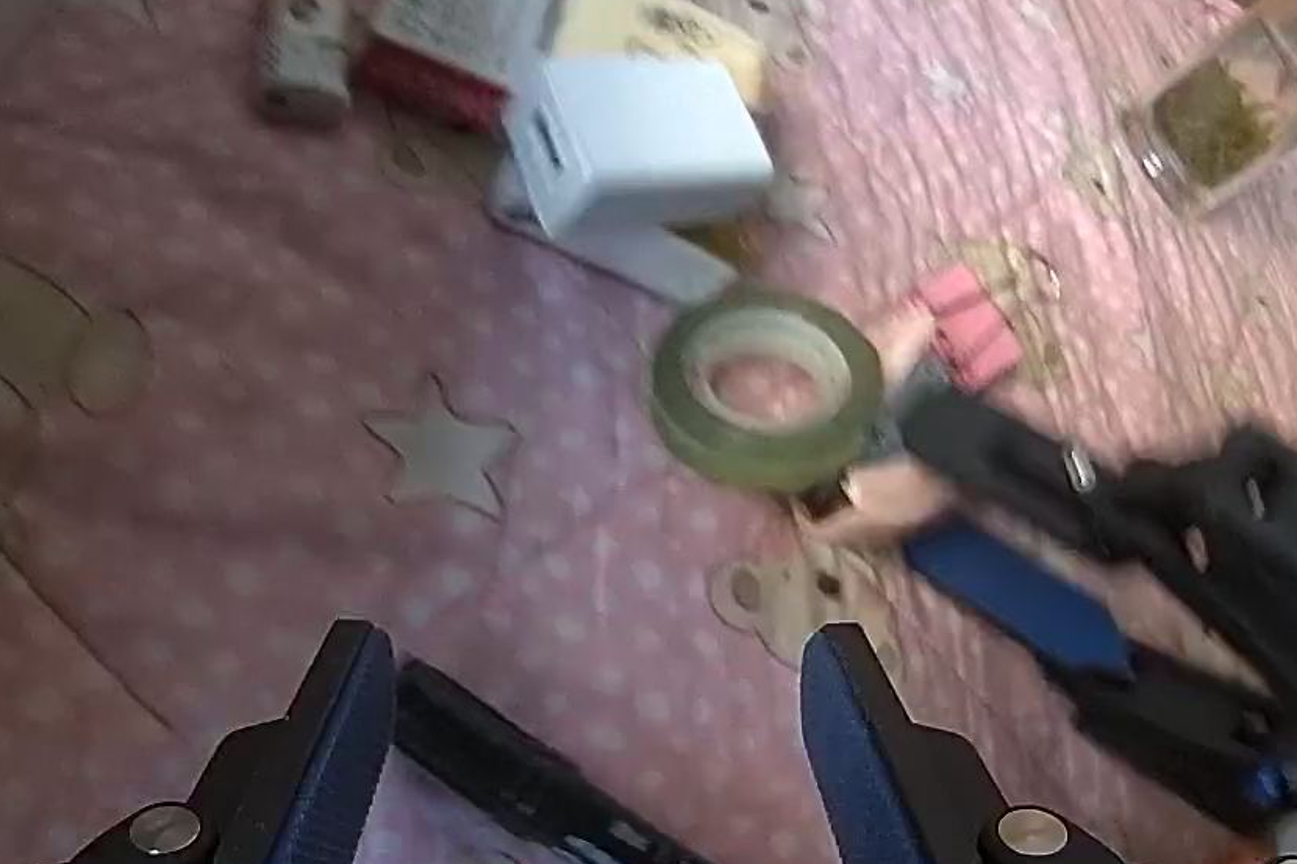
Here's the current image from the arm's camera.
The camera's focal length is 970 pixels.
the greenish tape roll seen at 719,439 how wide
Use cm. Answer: Looks like 4.8 centimetres.
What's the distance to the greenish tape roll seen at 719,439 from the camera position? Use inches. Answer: 7.5 inches or so.
